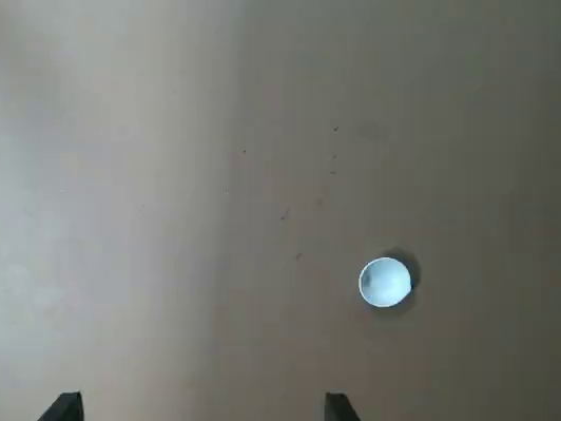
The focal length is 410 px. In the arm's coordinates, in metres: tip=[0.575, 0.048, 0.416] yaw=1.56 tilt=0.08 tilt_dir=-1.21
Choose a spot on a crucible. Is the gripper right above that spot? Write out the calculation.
Crucible: pixel (384, 283)
Going straight down, the gripper lands at: (248, 251)
Error right in the image ≈ 0.182 m
Error up in the image ≈ -0.041 m
Image right, in the arm's axes = (cos(yaw), sin(yaw)) = (cos(1.56), sin(1.56)) = (0.011, 1.000)
Image up, in the arm's axes = (-sin(yaw), cos(yaw)) = (-1.000, 0.011)
Move = error right * image right + error up * image up = 0.182 * (0.011, 1.000) + (-0.041) * (-1.000, 0.011) = (0.043, 0.182) m
Goal = tip + move = (0.575, 0.048) + (0.043, 0.182) = (0.618, 0.230) m
Length of the move = sqrt(0.043^2 + 0.182^2) = 0.187 m
Lined up (within 0.02 m)? 0.187 >= 0.02, so no
